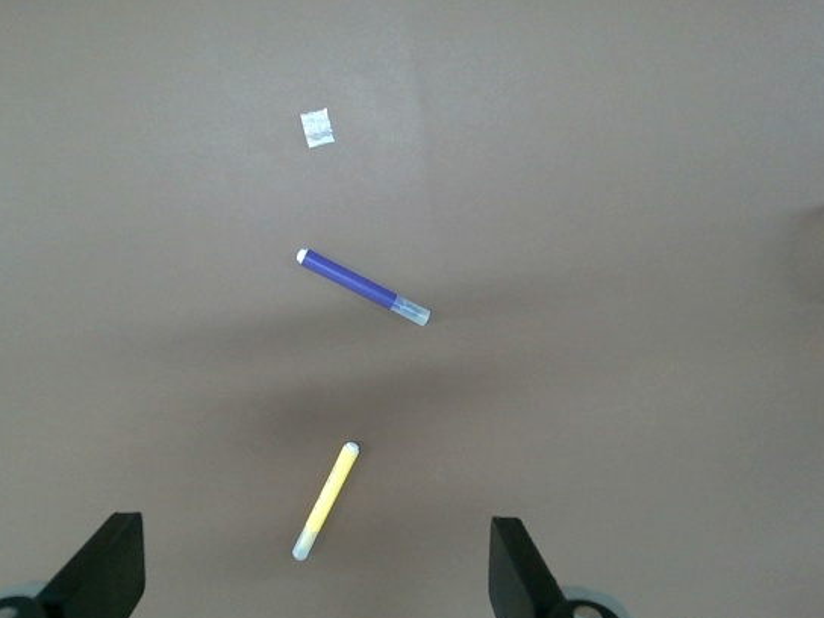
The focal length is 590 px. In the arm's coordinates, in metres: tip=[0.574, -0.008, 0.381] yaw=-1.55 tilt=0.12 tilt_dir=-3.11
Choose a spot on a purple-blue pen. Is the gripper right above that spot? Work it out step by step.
Purple-blue pen: at (362, 285)
Going straight down, the gripper lands at: (343, 289)
Gap right in the image ≈ 0.017 m
Gap up in the image ≈ 0.004 m
Image right, in the arm's axes = (cos(yaw), sin(yaw)) = (cos(-1.55), sin(-1.55)) = (0.021, -1.000)
Image up, in the arm's axes = (-sin(yaw), cos(yaw)) = (1.000, 0.021)
Move = gap right · image right + gap up · image up = 0.017 · (0.021, -1.000) + 0.004 · (1.000, 0.021) = (0.004, -0.017) m
New position = tip + move = (0.574, -0.008) + (0.004, -0.017) = (0.578, -0.025) m
Distance to move = √(0.004² + (-0.017)²) = 0.017 m
Lined up (within 0.02 m)? 0.017 < 0.02, so yes
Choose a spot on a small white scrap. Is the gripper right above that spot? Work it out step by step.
Small white scrap: at (315, 126)
Going straight down, the gripper lands at: (343, 289)
Gap right in the image ≈ -0.021 m
Gap up in the image ≈ 0.145 m
Image right, in the arm's axes = (cos(yaw), sin(yaw)) = (cos(-1.55), sin(-1.55)) = (0.021, -1.000)
Image up, in the arm's axes = (-sin(yaw), cos(yaw)) = (1.000, 0.021)
Move = gap right · image right + gap up · image up = -0.021 · (0.021, -1.000) + 0.145 · (1.000, 0.021) = (0.145, 0.024) m
New position = tip + move = (0.574, -0.008) + (0.145, 0.024) = (0.719, 0.016) m
Distance to move = √(0.145² + 0.024²) = 0.147 m
Lined up (within 0.02 m)? 0.147 ≥ 0.02, so no
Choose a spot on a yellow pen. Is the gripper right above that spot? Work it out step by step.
Yellow pen: at (327, 500)
Going straight down, the gripper lands at: (343, 289)
Gap right in the image ≈ -0.021 m
Gap up in the image ≈ -0.208 m
Image right, in the arm's axes = (cos(yaw), sin(yaw)) = (cos(-1.55), sin(-1.55)) = (0.021, -1.000)
Image up, in the arm's axes = (-sin(yaw), cos(yaw)) = (1.000, 0.021)
Move = gap right · image right + gap up · image up = -0.021 · (0.021, -1.000) + (-0.208) · (1.000, 0.021) = (-0.208, 0.017) m
New position = tip + move = (0.574, -0.008) + (-0.208, 0.017) = (0.366, 0.009) m
Distance to move = √((-0.208)² + 0.017²) = 0.209 m
Lined up (within 0.02 m)? 0.209 ≥ 0.02, so no
